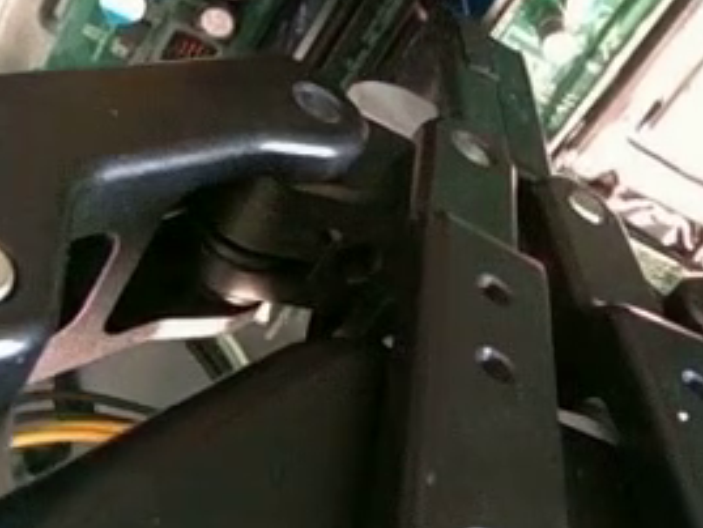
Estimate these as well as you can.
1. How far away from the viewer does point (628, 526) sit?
3.4 in
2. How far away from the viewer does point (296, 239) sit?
4.5 in
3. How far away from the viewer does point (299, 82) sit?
4.7 in
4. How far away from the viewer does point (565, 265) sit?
4.6 in
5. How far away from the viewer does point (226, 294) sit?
4.5 in
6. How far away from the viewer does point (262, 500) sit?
2.9 in
